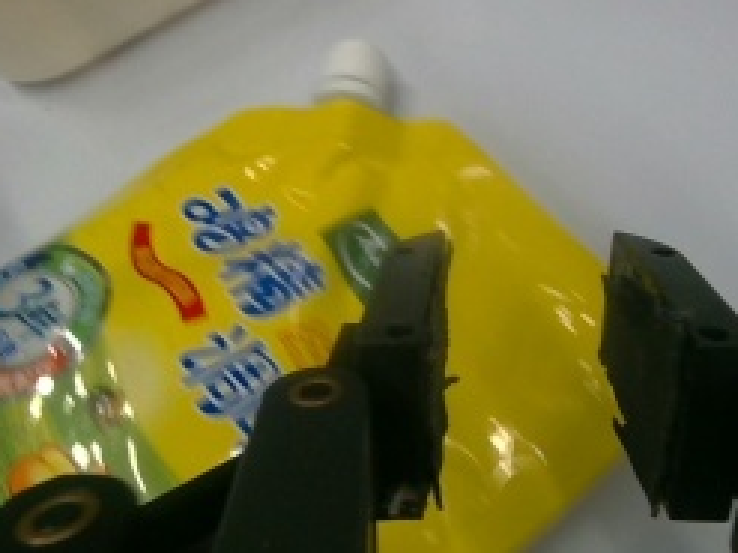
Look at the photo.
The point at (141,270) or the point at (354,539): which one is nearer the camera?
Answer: point at (354,539)
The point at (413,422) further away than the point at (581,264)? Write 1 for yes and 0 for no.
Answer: 0
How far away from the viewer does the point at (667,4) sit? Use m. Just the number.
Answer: 0.212
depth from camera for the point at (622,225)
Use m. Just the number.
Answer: 0.181
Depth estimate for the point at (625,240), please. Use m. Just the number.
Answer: 0.098
